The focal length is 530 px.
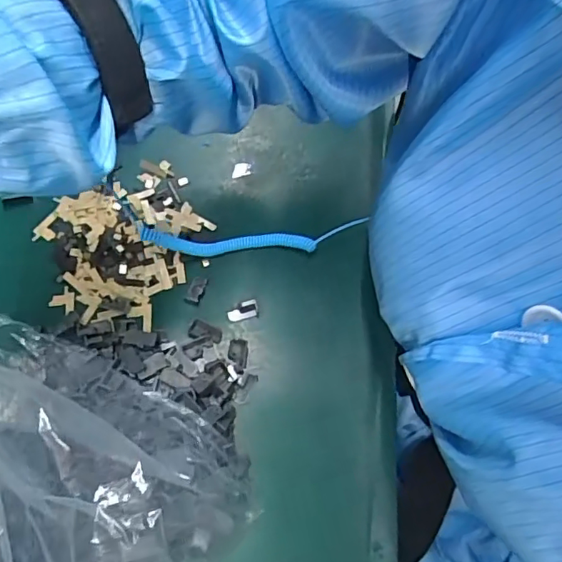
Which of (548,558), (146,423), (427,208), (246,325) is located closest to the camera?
(548,558)

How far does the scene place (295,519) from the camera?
330 mm

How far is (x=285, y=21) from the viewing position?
0.22 m

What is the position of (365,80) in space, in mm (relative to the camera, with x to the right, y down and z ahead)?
(44, -104, 276)

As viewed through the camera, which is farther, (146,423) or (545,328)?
(146,423)

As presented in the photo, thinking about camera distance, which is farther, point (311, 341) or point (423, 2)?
point (311, 341)

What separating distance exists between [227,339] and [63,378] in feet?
0.35

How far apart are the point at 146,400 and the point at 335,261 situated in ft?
0.54

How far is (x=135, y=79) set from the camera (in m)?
0.22

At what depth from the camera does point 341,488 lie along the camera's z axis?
34.1 cm

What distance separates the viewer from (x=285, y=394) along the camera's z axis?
36.1 cm

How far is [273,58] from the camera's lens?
0.24 m

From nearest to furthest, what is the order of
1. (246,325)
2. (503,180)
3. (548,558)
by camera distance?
(548,558), (503,180), (246,325)

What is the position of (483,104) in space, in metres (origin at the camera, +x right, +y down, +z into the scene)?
(0.090, -0.079, 0.238)

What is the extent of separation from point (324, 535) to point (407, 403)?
10.4cm

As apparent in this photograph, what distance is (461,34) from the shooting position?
0.23 m

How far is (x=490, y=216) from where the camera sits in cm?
25.3

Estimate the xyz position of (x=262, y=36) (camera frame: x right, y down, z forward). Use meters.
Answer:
(-0.008, -0.108, 0.234)

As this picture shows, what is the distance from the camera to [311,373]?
367mm

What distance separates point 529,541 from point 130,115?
25.1cm

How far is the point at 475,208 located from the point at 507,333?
6.7cm

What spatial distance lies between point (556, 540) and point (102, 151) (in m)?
0.24

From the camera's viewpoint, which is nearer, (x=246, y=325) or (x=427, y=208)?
(x=427, y=208)
